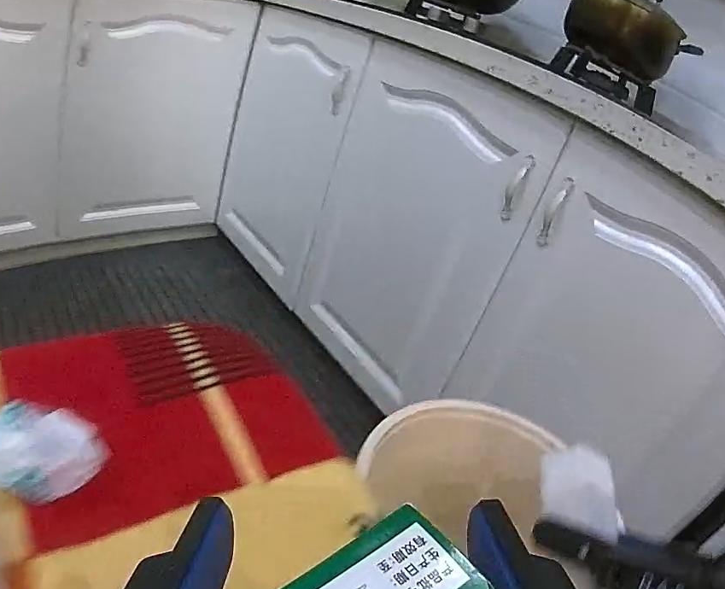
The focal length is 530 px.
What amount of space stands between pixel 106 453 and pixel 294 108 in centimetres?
100.8

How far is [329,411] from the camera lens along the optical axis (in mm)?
1036

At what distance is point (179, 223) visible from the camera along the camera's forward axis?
140.5cm

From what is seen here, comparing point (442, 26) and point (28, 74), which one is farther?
point (28, 74)

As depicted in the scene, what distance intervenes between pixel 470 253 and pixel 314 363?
48.3 cm

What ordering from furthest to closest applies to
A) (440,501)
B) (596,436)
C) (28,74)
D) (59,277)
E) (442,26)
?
(59,277) > (28,74) > (442,26) > (596,436) > (440,501)

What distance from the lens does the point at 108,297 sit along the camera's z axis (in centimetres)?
116.1

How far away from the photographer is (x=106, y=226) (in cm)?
126.7

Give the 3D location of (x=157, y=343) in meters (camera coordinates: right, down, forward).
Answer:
(-0.140, 0.030, 0.341)

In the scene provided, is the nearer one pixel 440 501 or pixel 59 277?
pixel 440 501

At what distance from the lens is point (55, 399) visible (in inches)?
10.68

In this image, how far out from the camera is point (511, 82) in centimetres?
68.3

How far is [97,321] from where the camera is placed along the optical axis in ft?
3.550

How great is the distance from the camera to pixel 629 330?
621 millimetres

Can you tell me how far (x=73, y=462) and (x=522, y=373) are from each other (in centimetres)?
66.6

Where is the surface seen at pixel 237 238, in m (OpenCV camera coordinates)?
(-0.333, -0.157, 1.394)

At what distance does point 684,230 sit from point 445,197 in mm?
389

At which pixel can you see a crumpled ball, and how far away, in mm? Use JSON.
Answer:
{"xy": [42, 450], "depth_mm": 216}
